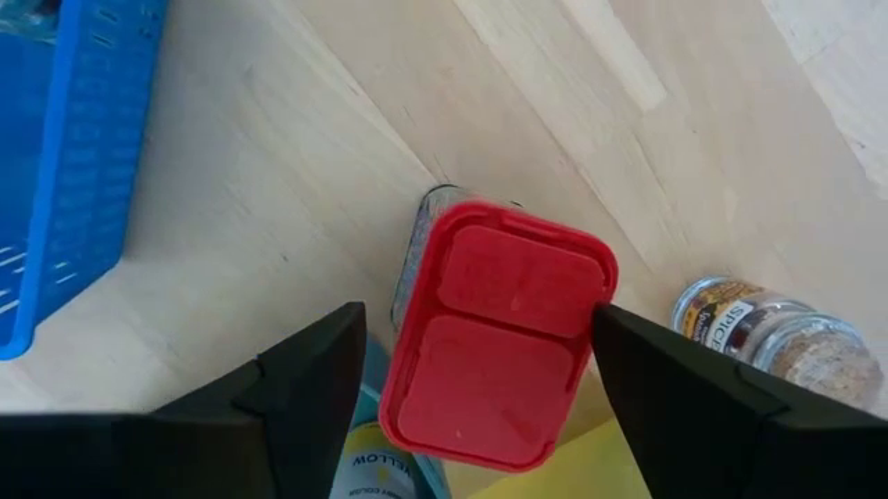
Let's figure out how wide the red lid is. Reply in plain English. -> Around 4.6cm, I'd say.
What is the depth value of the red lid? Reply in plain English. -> It's 10.6cm away.
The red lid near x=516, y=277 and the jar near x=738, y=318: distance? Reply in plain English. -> About 10.6cm apart.
